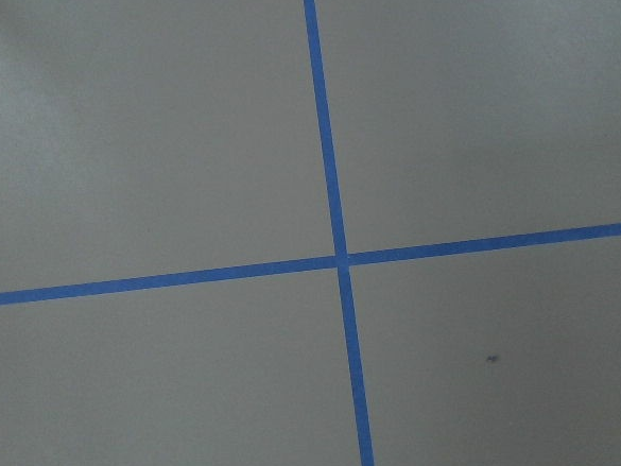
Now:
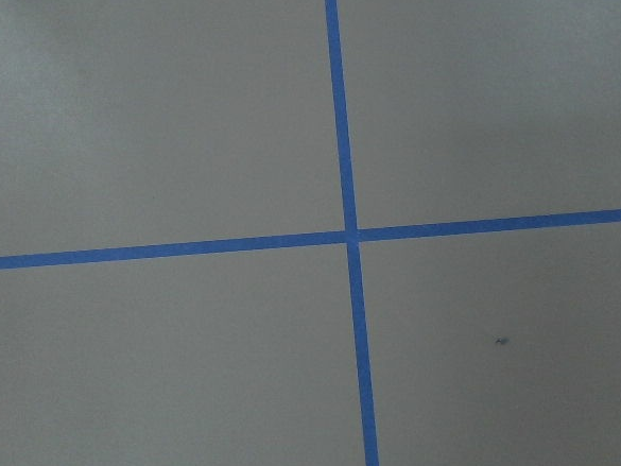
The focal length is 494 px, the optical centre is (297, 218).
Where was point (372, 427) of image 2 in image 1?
[368, 449]
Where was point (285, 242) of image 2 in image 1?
[277, 269]
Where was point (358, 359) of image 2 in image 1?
[352, 382]
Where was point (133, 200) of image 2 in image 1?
[128, 233]
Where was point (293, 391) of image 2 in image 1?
[290, 416]
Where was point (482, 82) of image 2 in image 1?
[461, 107]
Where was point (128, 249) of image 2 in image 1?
[125, 282]
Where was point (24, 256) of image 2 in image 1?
[24, 291]
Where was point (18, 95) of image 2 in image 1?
[16, 135]
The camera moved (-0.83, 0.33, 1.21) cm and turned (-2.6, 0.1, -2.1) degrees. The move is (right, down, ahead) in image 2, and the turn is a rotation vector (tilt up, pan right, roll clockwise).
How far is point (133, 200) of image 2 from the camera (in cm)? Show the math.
Match in image 1: (128, 233)
Lens distortion: small
Without the rotation = (128, 233) rotated by (2.6, -0.1, 2.1) degrees = (127, 204)
Disparity in x = 127 − 133 = -6 px, too small to triangulate
Depth by eye ≈ 40.1 cm
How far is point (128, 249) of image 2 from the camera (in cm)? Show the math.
Match in image 1: (125, 282)
Lens distortion: small
Without the rotation = (125, 282) rotated by (2.6, -0.1, 2.1) degrees = (123, 253)
Disparity in x = 123 − 128 = -5 px, too small to triangulate
Depth by eye ≈ 39.6 cm
